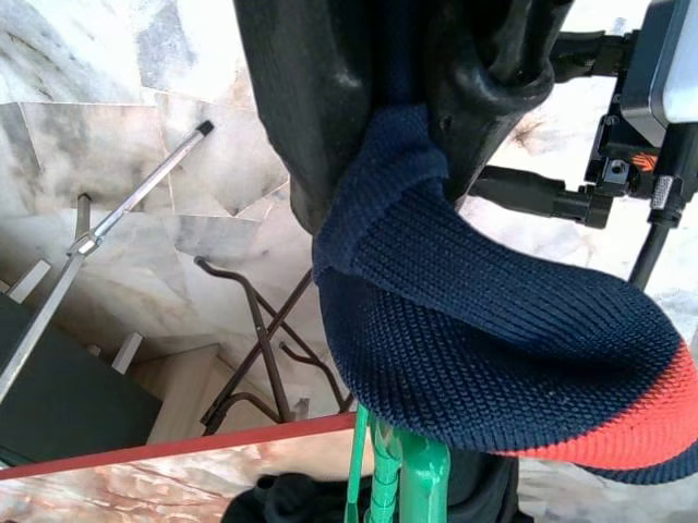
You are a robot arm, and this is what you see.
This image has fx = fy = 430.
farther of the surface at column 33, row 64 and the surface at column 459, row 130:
the surface at column 33, row 64
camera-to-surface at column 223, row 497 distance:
62.6 centimetres
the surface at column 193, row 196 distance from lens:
107.7 centimetres
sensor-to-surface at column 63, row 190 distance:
109.8 centimetres
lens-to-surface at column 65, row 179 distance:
107.4 centimetres
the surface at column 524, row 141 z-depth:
94.2 centimetres
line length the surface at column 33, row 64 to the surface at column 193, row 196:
40.4 centimetres
